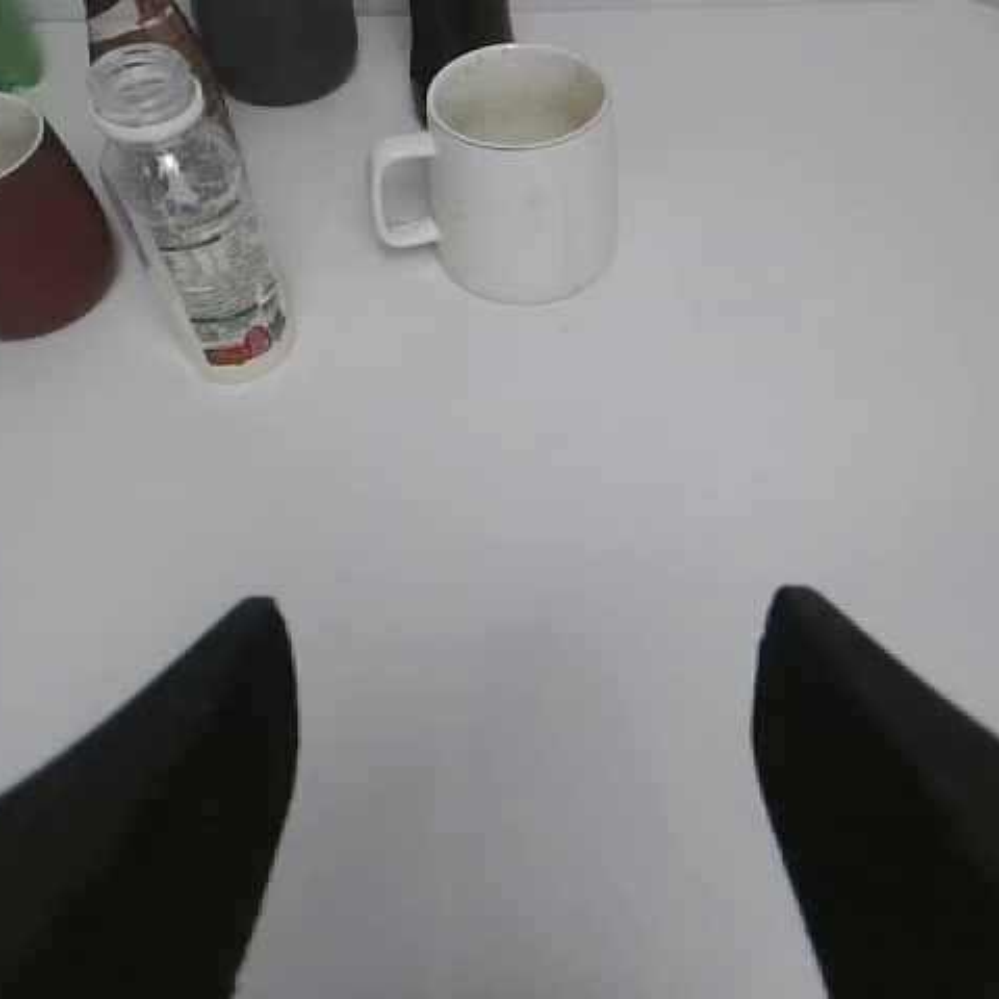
From the tips of the fingers, how far forward along the approach axis is the milk? Answer: It's 0.300m.
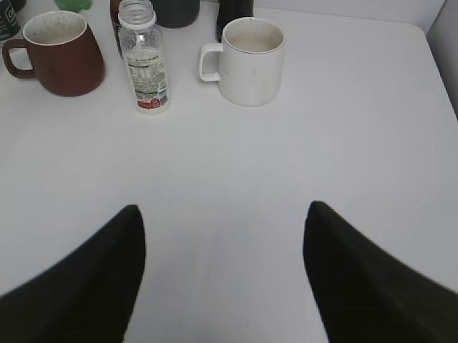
From the tips of the fingers, how far forward along the approach axis is the milk? Answer: It's 0.308m.
